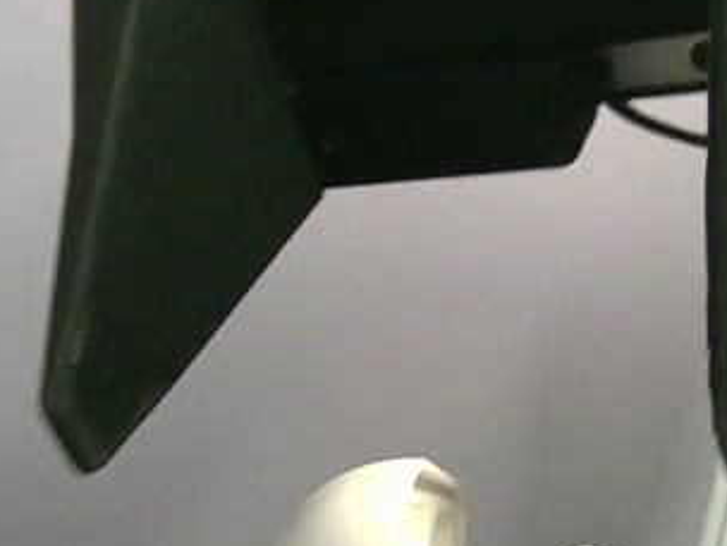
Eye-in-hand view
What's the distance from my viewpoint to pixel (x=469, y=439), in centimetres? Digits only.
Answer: 75.3
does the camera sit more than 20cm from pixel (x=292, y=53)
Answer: no
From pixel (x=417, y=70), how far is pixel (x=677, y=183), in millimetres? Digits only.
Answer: 571
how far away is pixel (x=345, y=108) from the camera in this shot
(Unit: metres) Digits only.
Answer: 0.173
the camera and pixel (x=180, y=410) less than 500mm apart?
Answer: no
